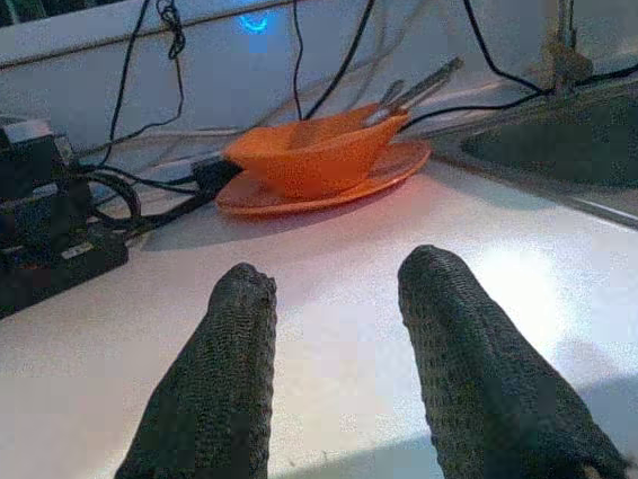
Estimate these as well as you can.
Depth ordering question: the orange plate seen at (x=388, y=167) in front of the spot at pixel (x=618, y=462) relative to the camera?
No.
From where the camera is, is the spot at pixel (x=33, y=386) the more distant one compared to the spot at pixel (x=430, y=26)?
No.
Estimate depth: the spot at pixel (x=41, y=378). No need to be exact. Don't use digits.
Nine inches.
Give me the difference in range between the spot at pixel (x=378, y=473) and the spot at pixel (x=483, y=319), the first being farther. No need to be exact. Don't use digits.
Three inches.
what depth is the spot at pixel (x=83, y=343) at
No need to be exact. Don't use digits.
Eleven inches.
